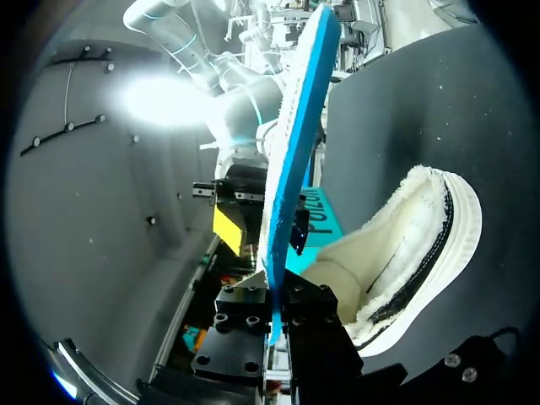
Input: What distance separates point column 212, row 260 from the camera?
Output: 3.50 m
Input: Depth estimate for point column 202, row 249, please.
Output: 3.60 m
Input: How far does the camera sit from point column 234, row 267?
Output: 3.44 m
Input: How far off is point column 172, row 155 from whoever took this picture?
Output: 2.85 m
